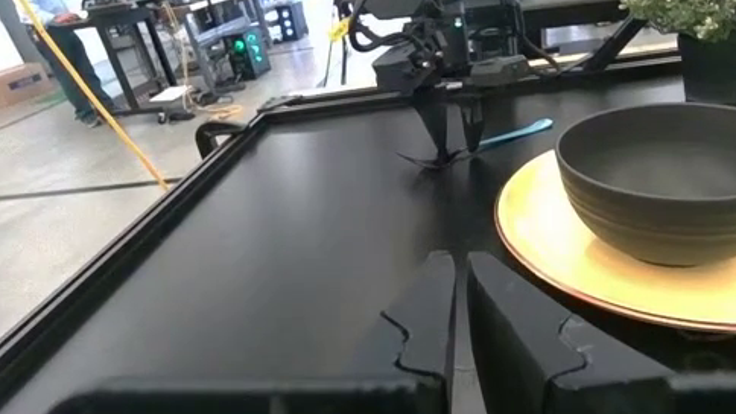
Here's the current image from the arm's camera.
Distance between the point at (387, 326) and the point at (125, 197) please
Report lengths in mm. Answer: 3296
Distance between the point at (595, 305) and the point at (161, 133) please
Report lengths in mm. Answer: 4240
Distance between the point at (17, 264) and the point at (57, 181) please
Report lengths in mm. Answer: 1162
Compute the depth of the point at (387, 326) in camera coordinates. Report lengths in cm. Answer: 7.2
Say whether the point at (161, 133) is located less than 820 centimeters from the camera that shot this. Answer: yes
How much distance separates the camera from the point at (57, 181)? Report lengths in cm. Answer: 352.9
